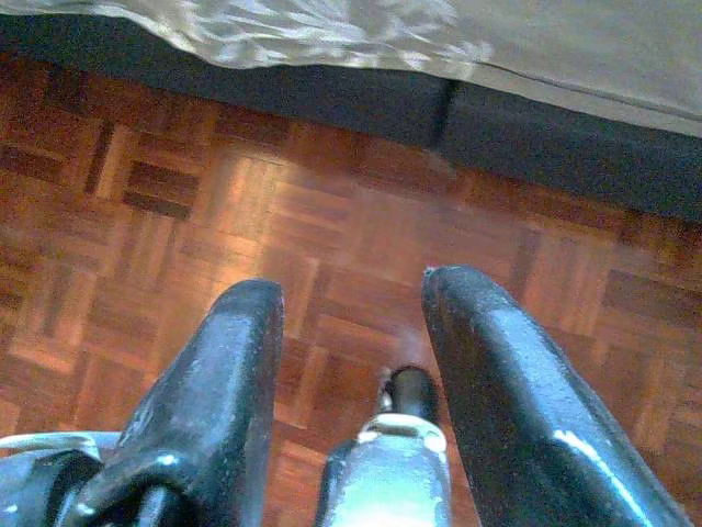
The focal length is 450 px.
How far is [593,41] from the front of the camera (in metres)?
0.319

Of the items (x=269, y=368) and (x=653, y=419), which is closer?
(x=269, y=368)

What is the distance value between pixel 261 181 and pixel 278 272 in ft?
0.484

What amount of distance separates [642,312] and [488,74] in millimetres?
449

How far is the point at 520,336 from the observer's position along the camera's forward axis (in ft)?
0.214

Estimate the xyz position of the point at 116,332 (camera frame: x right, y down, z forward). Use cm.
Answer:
(-38.0, 12.0, 71.5)

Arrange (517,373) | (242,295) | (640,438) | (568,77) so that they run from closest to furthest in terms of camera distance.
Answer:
(517,373) → (242,295) → (568,77) → (640,438)

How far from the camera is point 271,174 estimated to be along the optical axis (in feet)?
2.291

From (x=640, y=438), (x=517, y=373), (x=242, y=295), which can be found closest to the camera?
(x=517, y=373)

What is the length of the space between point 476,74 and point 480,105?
4.3 centimetres

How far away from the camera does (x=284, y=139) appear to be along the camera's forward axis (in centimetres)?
69.6

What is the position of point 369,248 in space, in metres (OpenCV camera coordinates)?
(0.029, -0.015, 0.674)

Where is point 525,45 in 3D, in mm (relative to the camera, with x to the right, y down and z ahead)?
(139, -167, 343)

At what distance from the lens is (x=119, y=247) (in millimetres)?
724

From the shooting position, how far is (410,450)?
0.952 feet

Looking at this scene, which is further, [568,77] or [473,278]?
[568,77]

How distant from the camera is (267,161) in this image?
2.295 ft

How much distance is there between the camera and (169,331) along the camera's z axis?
27.75 inches

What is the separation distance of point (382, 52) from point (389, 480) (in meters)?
0.350

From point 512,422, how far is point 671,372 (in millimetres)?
722

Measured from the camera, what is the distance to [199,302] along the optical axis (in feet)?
2.304

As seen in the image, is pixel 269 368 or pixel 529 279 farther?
pixel 529 279

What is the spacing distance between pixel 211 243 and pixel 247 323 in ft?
2.192
